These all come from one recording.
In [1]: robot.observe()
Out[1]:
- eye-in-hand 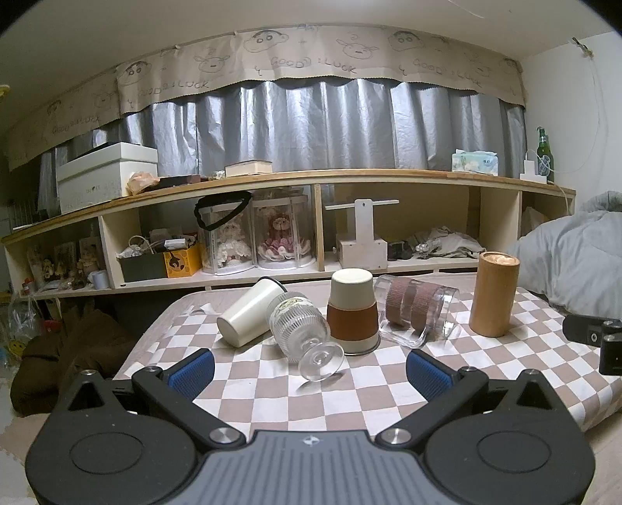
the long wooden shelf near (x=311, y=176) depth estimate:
733 mm.
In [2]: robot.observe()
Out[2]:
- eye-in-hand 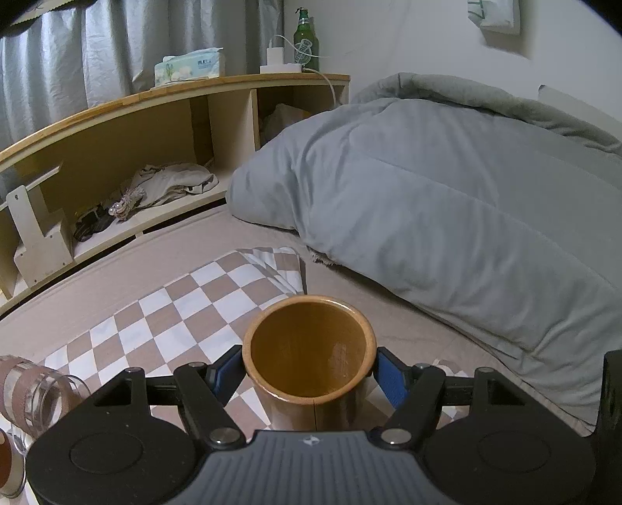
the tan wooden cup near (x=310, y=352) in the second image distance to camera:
180 mm.
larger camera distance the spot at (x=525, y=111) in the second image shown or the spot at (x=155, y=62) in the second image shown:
The spot at (x=155, y=62) in the second image shown.
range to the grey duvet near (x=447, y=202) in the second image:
350 mm.
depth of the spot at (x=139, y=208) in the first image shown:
977 mm.
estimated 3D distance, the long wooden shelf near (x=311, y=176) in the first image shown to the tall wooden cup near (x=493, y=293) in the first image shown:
540 mm.
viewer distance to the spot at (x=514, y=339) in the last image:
318 mm.
